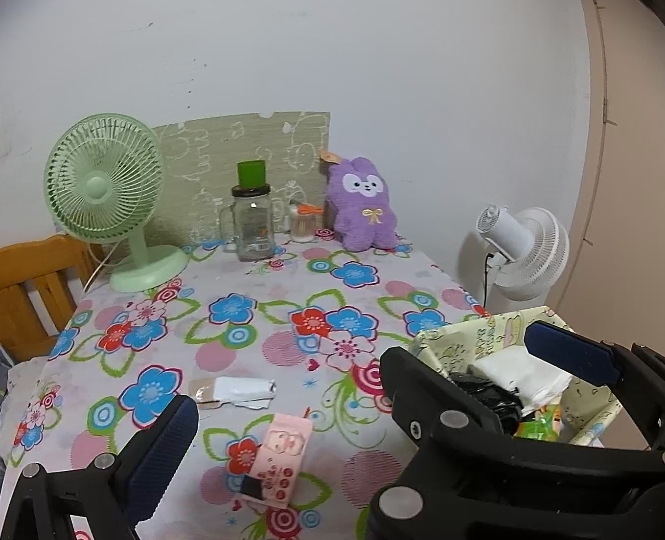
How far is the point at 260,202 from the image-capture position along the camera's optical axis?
52.4 centimetres

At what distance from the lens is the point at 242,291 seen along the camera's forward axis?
47.0 centimetres

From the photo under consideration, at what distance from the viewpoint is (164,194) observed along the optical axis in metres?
0.579

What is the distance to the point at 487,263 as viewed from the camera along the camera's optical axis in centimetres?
75.8

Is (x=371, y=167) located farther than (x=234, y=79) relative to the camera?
Yes

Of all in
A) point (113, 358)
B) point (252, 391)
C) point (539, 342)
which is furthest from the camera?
point (113, 358)

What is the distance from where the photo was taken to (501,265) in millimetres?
757

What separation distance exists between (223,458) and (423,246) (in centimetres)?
76.9

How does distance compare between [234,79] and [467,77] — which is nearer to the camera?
[234,79]

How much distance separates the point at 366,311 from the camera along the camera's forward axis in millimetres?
431

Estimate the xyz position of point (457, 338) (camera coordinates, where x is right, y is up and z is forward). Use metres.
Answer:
(0.114, -0.059, 0.251)

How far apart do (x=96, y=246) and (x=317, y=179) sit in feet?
1.786

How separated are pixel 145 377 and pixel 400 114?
0.736 metres

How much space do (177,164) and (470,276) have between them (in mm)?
937

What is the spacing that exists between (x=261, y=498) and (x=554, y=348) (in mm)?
235

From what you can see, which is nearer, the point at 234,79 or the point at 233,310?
the point at 233,310

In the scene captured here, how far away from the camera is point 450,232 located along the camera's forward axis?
2.825 feet

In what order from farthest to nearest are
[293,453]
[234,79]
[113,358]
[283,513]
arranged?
1. [234,79]
2. [113,358]
3. [293,453]
4. [283,513]

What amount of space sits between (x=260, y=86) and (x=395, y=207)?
0.447 m

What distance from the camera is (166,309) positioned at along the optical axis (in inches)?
16.56

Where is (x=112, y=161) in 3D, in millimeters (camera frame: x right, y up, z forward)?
(-308, 171, 329)

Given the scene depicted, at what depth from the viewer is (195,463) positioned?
0.211 m

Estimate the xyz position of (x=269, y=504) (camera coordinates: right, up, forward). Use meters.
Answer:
(-0.049, -0.185, 0.183)
